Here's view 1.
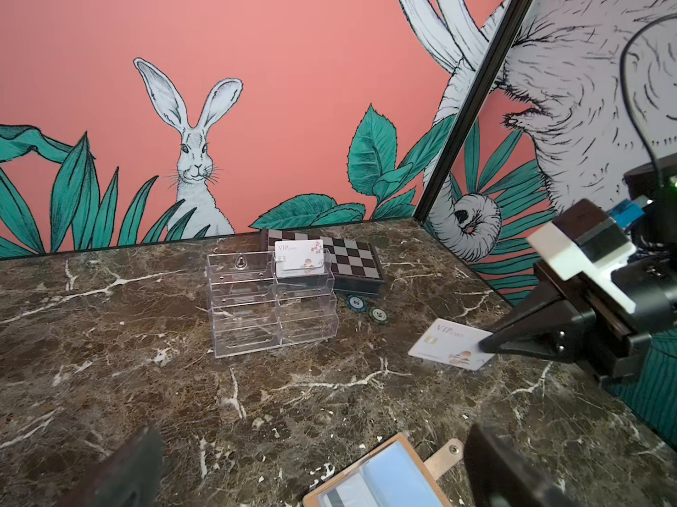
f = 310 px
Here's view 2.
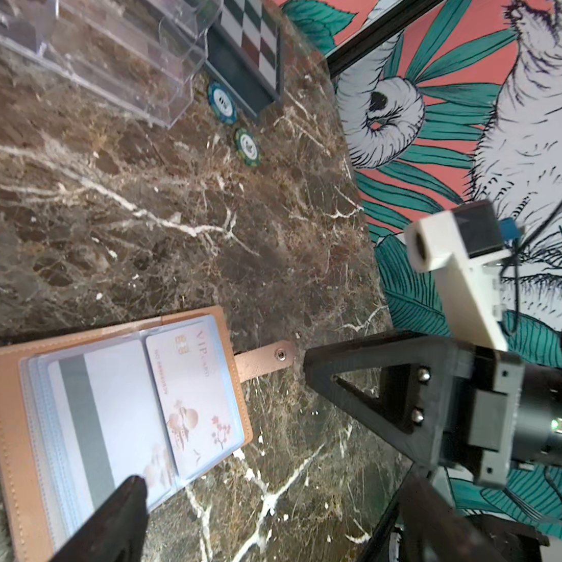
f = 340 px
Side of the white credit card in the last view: left.
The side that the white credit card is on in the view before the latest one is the right.
